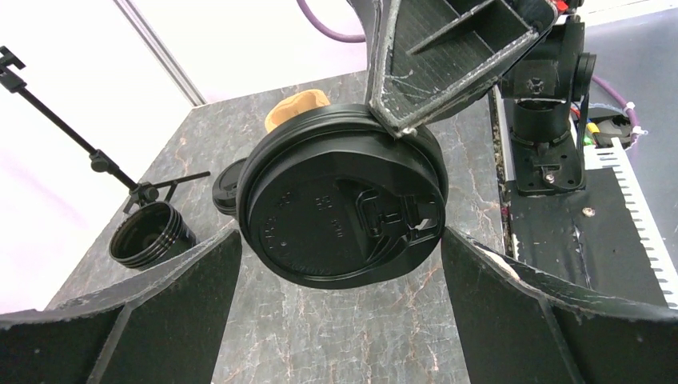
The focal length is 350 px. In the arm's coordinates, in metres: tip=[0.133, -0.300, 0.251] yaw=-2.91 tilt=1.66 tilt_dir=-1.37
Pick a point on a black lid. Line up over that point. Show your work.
Black lid: at (320, 217)
Going straight down, the gripper lands at: (339, 236)
Gap right in the image ~ 0.000 m
Gap up in the image ~ -0.004 m
Image right, in the arm's axes = (cos(yaw), sin(yaw)) = (cos(-2.91), sin(-2.91)) = (-0.973, -0.230)
Image up, in the arm's axes = (-sin(yaw), cos(yaw)) = (0.230, -0.973)
Move = gap right * image right + gap up * image up = 0.000 * (-0.973, -0.230) + (-0.004) * (0.230, -0.973) = (-0.001, 0.004) m
Goal = tip + move = (0.133, -0.300) + (-0.001, 0.004) = (0.132, -0.296) m
Length of the move = sqrt((-0.001)**2 + 0.004**2) = 0.004 m
Lined up before moving (within 0.02 m)? 0.004 < 0.02, so yes
